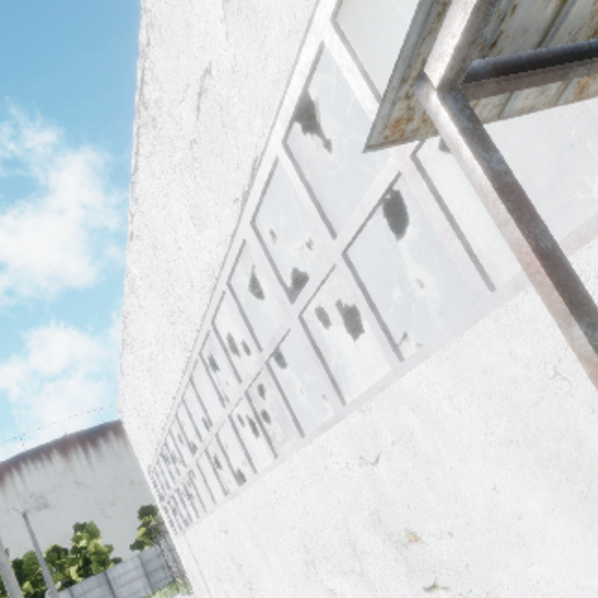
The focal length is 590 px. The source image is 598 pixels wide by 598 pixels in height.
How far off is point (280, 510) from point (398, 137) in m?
7.85

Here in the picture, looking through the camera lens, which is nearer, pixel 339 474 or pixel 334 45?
pixel 334 45

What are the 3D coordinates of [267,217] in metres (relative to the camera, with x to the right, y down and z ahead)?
(-0.59, -1.48, 11.29)

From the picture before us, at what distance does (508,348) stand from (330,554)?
4884 millimetres

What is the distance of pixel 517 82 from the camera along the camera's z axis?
5.31 ft

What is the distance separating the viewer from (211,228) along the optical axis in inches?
295

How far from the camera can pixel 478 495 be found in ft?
14.3

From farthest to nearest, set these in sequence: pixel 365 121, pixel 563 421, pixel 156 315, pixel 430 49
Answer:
pixel 156 315 > pixel 365 121 > pixel 563 421 > pixel 430 49

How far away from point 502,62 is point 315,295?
14.1ft

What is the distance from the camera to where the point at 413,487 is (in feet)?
16.8

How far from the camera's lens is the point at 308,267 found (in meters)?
14.8

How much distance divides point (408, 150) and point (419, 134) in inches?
93.4

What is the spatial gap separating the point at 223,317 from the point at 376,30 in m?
8.68

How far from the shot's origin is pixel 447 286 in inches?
973

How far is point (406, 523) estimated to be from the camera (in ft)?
17.8

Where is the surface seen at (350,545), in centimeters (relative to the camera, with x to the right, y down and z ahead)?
(61, 292, 674)

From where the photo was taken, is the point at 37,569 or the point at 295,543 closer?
the point at 295,543

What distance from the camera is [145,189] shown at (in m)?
9.50

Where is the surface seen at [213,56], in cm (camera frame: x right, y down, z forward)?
(-82, -232, 601)

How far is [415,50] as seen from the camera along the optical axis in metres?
1.45

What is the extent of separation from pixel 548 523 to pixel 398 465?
1.64m

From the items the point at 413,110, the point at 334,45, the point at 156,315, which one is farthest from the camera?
the point at 156,315

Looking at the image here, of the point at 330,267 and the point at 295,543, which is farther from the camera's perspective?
the point at 295,543
